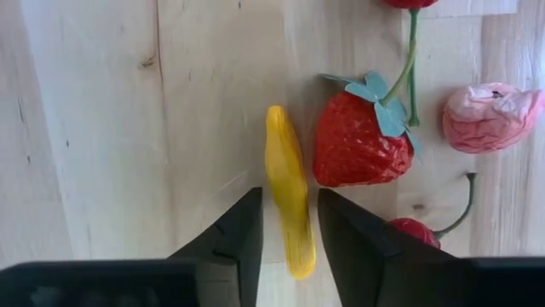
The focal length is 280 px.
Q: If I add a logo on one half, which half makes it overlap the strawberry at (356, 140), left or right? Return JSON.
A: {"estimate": "right"}
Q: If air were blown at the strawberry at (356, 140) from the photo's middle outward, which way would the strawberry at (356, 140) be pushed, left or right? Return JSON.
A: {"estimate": "right"}
